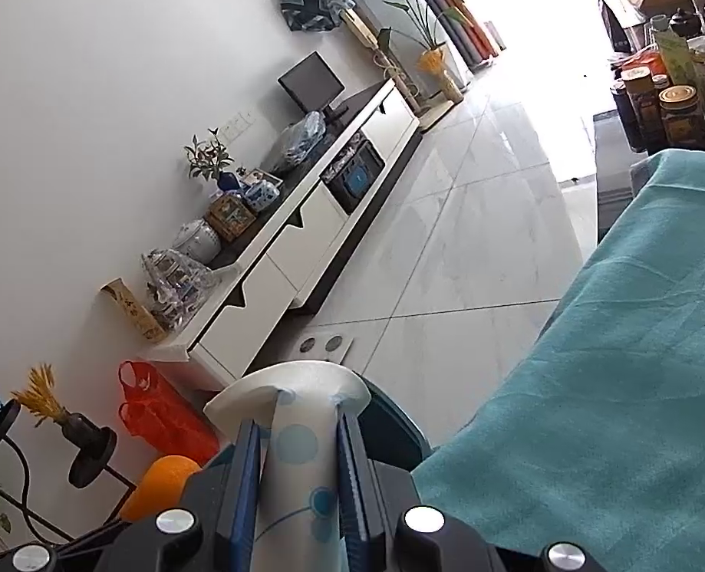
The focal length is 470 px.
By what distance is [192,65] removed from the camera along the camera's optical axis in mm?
2005

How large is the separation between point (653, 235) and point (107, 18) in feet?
7.50

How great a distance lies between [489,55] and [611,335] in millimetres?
3475

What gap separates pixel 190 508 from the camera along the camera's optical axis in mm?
79

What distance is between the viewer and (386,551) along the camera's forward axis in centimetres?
6.9

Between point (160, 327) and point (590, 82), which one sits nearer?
point (160, 327)

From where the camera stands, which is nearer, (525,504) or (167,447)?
(525,504)

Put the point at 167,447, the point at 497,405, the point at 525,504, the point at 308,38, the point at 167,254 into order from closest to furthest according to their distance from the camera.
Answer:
the point at 525,504, the point at 497,405, the point at 167,447, the point at 167,254, the point at 308,38

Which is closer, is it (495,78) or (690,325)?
(690,325)

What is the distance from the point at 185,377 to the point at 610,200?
1.43 m

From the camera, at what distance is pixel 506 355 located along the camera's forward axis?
1.17 m

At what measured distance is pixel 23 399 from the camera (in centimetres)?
114.3

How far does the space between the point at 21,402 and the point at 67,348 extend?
0.34 metres

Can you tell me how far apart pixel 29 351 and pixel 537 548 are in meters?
1.69

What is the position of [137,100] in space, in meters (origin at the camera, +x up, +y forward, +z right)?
(0.827, 1.782, -0.904)

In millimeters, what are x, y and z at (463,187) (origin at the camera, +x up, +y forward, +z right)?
(426, 1977, 486)

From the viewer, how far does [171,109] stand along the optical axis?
6.241 ft

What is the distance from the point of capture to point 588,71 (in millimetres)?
2133

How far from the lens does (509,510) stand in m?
0.17

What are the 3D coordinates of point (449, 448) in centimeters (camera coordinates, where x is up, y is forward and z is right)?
(-7.4, 20.4, 4.6)

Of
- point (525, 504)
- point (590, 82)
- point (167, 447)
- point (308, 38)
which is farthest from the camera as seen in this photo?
point (308, 38)

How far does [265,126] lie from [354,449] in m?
2.38

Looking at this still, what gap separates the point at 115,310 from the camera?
5.263ft
